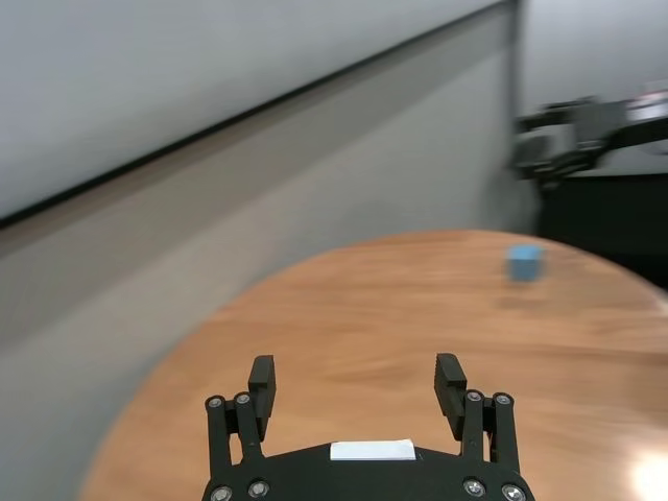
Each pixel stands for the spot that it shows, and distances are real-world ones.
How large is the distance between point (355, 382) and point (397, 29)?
29.52 inches

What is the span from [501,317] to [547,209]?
935 millimetres

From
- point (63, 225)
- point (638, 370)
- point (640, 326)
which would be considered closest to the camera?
point (638, 370)

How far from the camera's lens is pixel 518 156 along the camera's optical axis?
120.4 cm

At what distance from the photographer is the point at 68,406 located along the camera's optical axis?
49.9 centimetres

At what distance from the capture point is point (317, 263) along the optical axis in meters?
0.659

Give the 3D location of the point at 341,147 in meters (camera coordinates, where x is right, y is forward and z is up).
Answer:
(0.024, 0.797, 0.209)

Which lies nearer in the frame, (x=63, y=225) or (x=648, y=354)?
(x=648, y=354)

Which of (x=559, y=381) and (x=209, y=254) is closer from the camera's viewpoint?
(x=559, y=381)

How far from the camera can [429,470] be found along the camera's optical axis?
10.0cm

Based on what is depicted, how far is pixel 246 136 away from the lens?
641 millimetres

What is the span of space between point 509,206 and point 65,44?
4.445ft

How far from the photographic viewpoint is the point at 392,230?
950mm

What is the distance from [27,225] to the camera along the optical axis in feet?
1.476

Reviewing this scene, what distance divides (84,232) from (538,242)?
562 millimetres

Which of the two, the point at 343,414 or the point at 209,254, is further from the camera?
the point at 209,254

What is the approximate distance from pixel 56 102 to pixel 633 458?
0.610 metres

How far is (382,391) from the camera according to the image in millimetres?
391

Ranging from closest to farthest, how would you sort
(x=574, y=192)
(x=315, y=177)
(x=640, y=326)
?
(x=640, y=326) < (x=315, y=177) < (x=574, y=192)

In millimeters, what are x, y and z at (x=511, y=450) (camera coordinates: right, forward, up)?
(56, 124, -60)

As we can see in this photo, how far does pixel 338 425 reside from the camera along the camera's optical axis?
373 mm

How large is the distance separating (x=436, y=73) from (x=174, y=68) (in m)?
0.695

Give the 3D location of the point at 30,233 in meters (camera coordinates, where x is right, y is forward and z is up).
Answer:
(-0.333, 0.452, 0.024)
